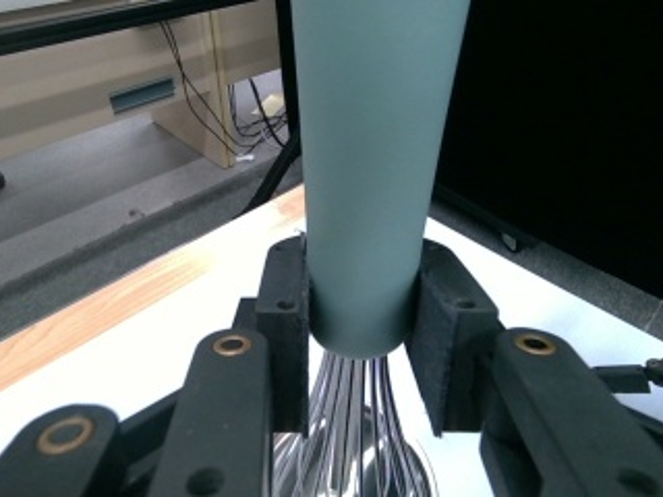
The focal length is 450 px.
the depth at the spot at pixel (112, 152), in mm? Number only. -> 1878
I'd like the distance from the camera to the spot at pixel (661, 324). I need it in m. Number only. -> 1.307
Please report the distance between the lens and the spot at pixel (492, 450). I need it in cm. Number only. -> 7.2
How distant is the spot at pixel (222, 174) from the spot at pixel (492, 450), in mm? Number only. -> 1793
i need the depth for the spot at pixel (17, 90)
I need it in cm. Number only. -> 116.3
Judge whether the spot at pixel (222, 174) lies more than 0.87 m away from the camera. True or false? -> True.
